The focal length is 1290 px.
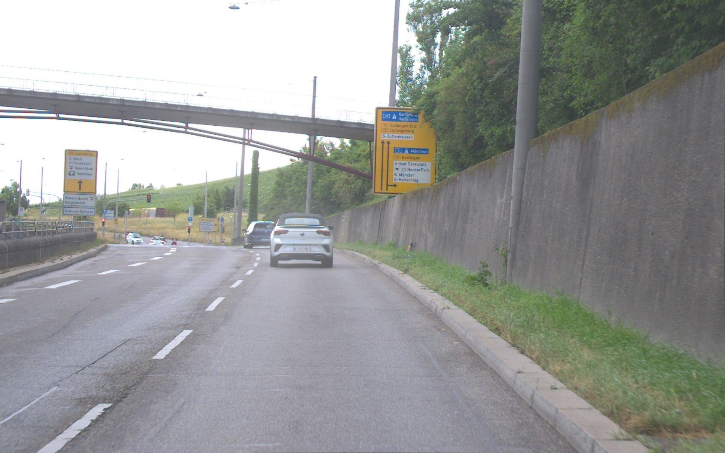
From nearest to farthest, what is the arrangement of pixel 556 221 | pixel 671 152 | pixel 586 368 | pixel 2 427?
1. pixel 2 427
2. pixel 586 368
3. pixel 671 152
4. pixel 556 221

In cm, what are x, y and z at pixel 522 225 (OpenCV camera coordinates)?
(272, 7, 2171)

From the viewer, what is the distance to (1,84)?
2630 inches

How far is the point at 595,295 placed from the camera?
610 inches

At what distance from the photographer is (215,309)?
19535 millimetres

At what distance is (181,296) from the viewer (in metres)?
22.2

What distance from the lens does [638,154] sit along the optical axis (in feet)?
47.1

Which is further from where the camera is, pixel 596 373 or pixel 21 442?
pixel 596 373

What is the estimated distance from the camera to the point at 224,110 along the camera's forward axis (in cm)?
6853

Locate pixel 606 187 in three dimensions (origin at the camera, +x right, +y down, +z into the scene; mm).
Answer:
(2998, -412, 15766)

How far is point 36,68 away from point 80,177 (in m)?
9.98

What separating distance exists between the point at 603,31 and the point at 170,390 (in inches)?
538

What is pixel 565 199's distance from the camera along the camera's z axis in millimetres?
18533

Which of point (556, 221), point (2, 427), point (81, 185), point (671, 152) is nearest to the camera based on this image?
point (2, 427)

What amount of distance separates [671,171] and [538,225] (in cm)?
776

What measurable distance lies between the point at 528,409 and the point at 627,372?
1134 mm

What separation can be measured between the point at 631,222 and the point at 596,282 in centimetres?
165

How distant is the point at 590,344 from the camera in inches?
489

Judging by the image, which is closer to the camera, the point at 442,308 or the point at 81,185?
the point at 442,308

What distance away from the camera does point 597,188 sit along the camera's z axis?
53.4 ft

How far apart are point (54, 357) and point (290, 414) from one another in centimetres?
430

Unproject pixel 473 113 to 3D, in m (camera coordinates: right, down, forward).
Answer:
(3.31, -3.16, 37.85)

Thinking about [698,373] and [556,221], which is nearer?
[698,373]
